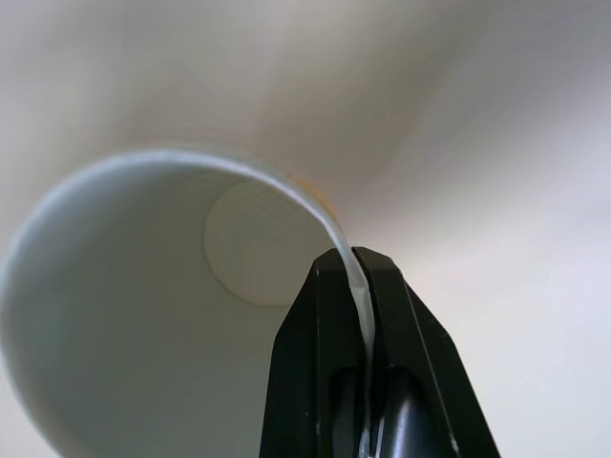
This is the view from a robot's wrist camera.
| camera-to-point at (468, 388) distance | 5.9 cm |
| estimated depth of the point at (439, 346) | 6.2 cm |
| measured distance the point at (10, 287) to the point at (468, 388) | 7.8 cm |
